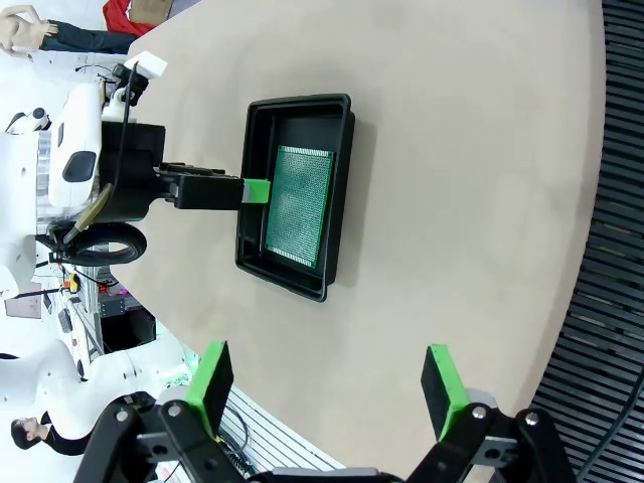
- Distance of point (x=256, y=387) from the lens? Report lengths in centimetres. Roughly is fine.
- It's roughly 46 centimetres from the lens.
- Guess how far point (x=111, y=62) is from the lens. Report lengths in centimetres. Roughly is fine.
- It's roughly 268 centimetres from the lens.
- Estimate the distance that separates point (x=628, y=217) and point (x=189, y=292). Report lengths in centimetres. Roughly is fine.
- 57 centimetres or so.
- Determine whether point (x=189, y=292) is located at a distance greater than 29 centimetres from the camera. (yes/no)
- yes
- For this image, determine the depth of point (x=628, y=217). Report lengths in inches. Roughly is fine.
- It's roughly 7 inches from the lens.
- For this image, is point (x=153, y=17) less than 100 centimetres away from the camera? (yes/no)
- no
